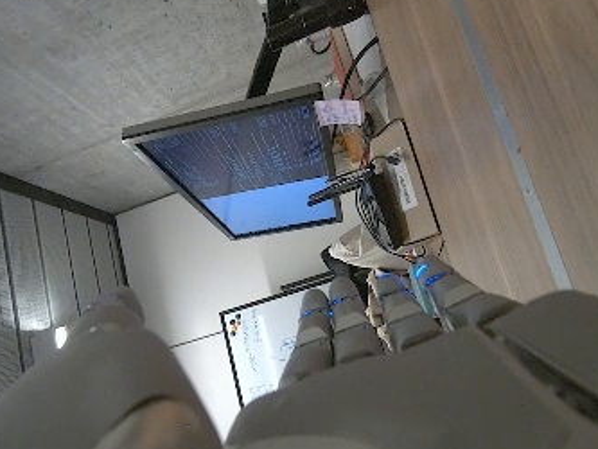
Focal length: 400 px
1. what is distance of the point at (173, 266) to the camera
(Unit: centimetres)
242.1 centimetres
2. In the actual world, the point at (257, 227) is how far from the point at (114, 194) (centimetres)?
154.2 centimetres
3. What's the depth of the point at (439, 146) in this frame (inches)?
17.9 inches
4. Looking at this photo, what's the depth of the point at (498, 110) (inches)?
11.7 inches
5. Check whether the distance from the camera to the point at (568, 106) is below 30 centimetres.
Yep
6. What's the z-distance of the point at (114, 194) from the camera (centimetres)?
230.2 centimetres
